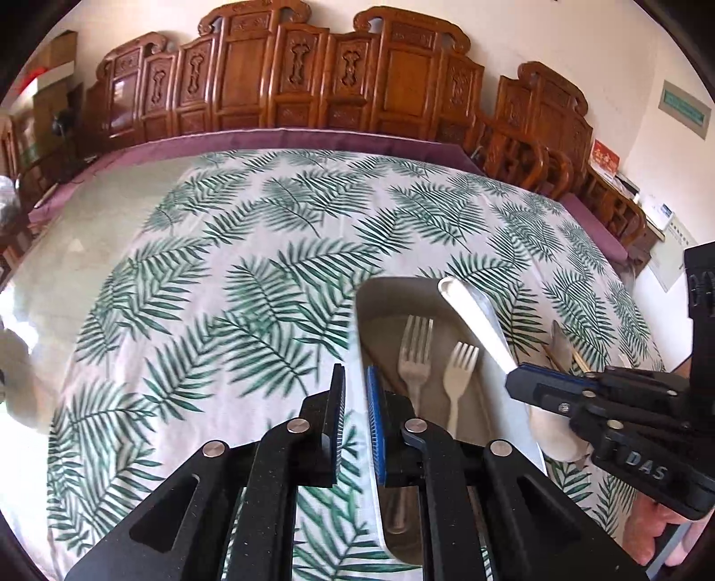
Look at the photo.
(1) depth check: pixel column 237, row 266 vs pixel column 564, row 225, which is farther
Solution: pixel column 564, row 225
(2) I want to know how far pixel column 343, row 325 is from the camera.
Solution: 0.255 meters
(3) what is distance of pixel column 193, row 418 to the camera
Solution: 0.176 meters
(4) From the camera's point of view, how much farther is pixel column 559, row 282 than pixel column 460, row 465?
Solution: 0.296 meters
(5) For this image, determine the depth of pixel column 324, row 384.
Solution: 0.216 meters
